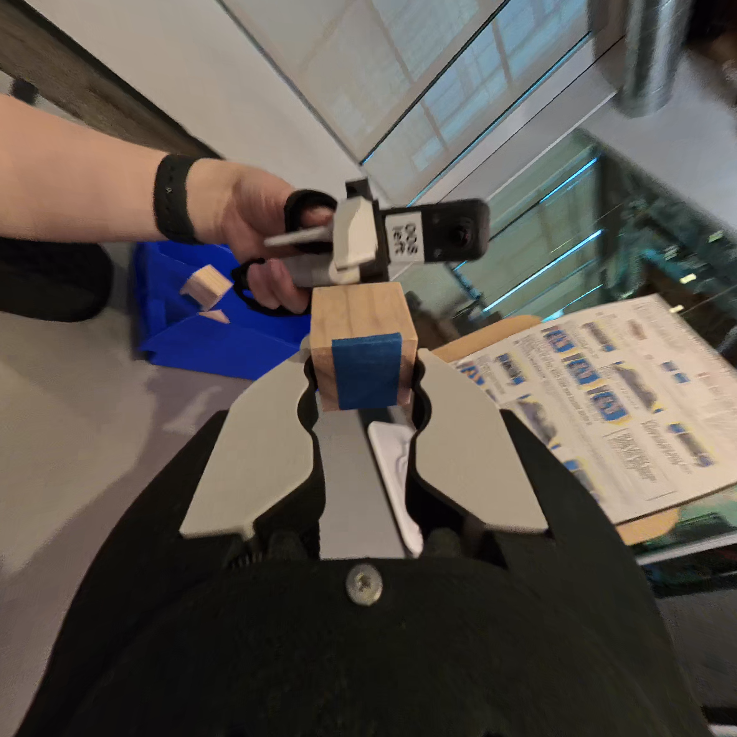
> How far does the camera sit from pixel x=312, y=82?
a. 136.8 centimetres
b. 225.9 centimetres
b.
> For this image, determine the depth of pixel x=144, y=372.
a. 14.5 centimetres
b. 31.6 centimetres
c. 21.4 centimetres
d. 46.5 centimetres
b.
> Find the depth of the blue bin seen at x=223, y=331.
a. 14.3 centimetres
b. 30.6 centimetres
b.
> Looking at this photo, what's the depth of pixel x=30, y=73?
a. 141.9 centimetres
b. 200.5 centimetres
a.
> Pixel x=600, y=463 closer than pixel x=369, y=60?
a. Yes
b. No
a.
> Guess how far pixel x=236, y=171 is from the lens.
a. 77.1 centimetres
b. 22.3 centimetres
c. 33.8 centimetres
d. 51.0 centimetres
b.
